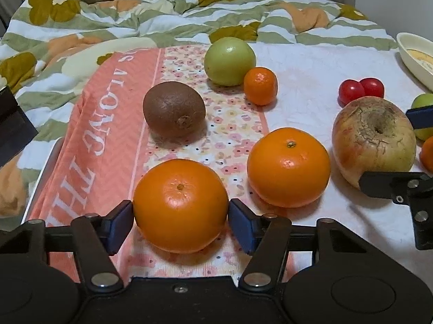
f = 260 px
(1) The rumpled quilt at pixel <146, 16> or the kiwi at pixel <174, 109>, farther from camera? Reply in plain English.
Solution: The rumpled quilt is more distant.
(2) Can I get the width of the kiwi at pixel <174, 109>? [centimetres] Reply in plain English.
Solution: Just about 5.2 cm.
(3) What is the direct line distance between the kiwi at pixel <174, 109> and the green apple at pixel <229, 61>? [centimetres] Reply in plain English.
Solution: Best guess: 8.6 cm.
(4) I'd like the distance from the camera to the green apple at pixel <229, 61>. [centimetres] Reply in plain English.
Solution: Close to 24.3 cm.
